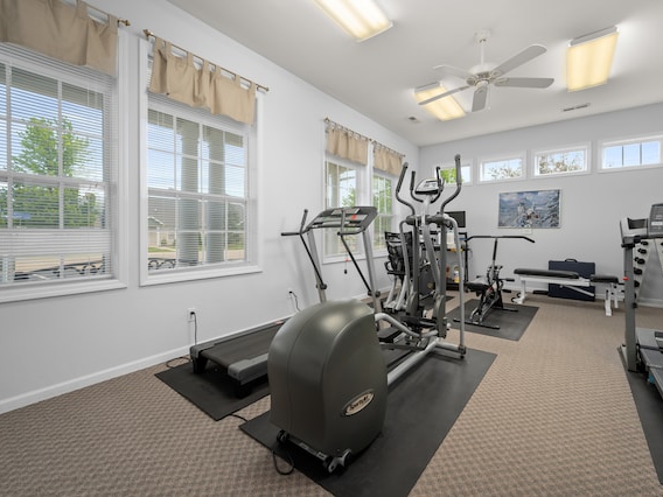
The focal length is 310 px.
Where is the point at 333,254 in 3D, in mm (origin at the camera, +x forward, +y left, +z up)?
(4822, -39, -99)

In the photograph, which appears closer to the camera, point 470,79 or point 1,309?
point 1,309

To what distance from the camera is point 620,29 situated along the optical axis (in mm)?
2898

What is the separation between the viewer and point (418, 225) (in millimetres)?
2851

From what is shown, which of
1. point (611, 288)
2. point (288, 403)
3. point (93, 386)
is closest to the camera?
point (288, 403)

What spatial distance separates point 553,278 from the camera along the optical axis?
476 centimetres

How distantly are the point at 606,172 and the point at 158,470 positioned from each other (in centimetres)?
707

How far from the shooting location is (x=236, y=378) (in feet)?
7.17

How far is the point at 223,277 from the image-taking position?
10.6ft

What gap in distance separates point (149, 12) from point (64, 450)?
10.7 feet

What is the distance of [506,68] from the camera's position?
282cm

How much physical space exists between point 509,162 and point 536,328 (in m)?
3.83

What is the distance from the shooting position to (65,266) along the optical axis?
238cm

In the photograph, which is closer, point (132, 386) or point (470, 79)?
point (132, 386)

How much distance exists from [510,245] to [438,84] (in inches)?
146

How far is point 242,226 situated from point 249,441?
233cm

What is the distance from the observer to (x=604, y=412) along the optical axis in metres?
1.96

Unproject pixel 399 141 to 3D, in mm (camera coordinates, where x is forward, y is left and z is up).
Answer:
(6469, -1464, 2270)

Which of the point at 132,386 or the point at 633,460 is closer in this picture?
the point at 633,460

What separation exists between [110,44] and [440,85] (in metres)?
3.52

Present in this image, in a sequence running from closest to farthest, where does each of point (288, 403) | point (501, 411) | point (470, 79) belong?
point (288, 403) < point (501, 411) < point (470, 79)

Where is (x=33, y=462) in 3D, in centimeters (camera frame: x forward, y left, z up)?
(163, 152, -109)

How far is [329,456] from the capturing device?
147 centimetres
